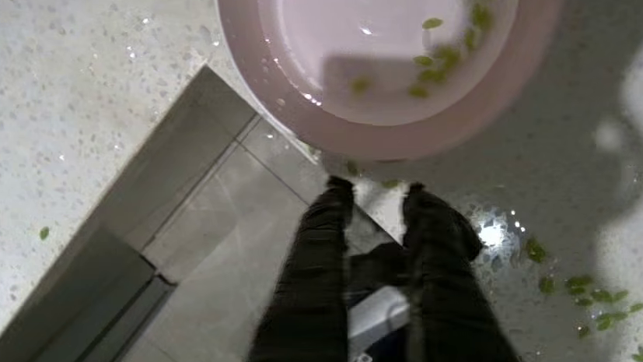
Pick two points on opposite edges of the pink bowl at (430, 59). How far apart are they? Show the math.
Real span ≈ 12.8 cm
Endpoints: (233, 59), (541, 59)
Apparent span = 541 − 233 = 308 px
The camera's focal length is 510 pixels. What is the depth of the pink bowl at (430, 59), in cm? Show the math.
Depth = focal length × real span / apparent span = 510 × 12.8 / 308 = 21.2 cm
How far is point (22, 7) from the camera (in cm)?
23.5
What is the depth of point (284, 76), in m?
0.230
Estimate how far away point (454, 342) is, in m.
0.089
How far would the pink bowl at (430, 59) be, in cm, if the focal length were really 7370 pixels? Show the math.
Depth = focal length × real span / apparent span = 7370 × 12.8 / 308 = 306.3 cm
